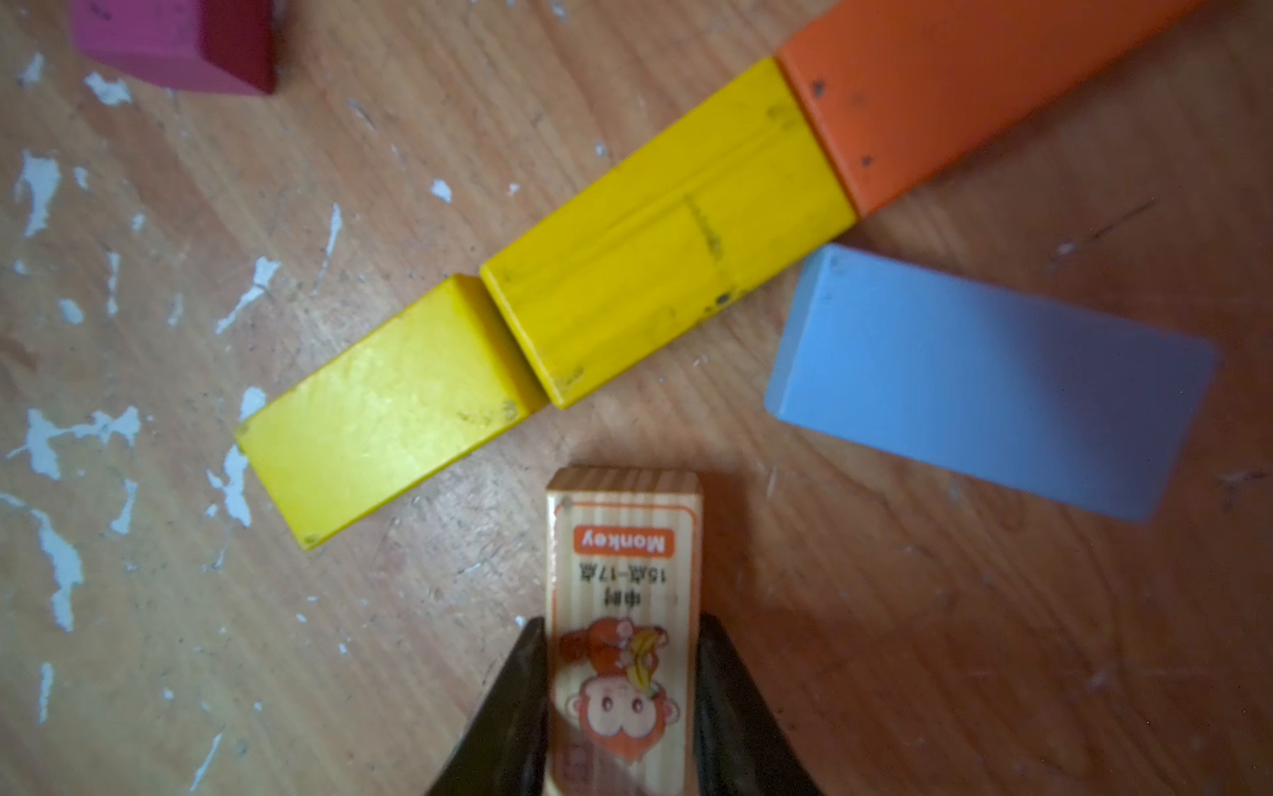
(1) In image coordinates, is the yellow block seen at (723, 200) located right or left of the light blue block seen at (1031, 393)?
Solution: Left.
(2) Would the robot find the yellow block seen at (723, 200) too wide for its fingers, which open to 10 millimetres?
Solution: Yes.
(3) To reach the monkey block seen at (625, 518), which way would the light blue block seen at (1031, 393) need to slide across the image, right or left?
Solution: Left.
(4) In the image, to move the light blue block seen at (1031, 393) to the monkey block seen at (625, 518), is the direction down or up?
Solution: Down.
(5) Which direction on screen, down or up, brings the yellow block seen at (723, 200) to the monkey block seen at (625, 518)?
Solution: Down.
